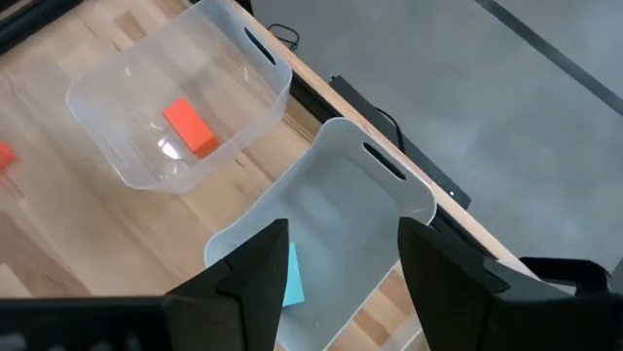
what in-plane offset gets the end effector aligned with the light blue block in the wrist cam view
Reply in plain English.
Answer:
0.034 m to the left and 0.173 m down, roughly.
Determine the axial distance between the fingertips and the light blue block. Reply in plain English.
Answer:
0.162 m.
